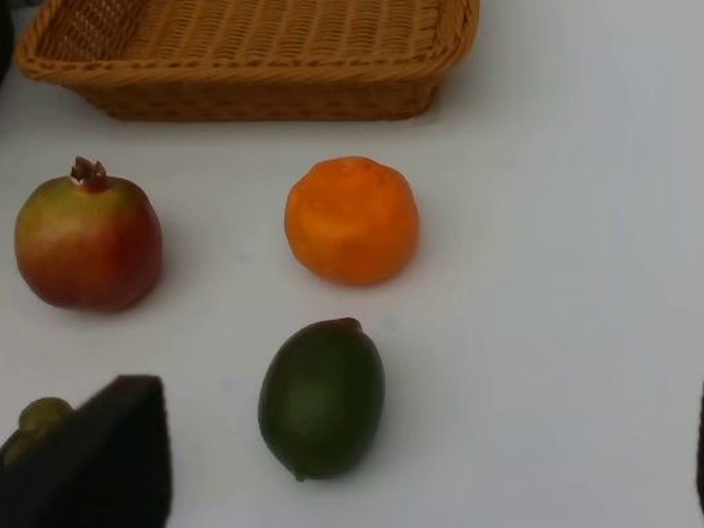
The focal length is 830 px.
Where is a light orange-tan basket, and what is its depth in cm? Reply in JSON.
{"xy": [296, 11], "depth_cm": 65.3}
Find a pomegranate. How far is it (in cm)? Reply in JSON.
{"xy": [87, 228], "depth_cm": 42.4}
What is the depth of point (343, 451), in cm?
36.4
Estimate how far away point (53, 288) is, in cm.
43.2
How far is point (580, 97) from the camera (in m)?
0.55
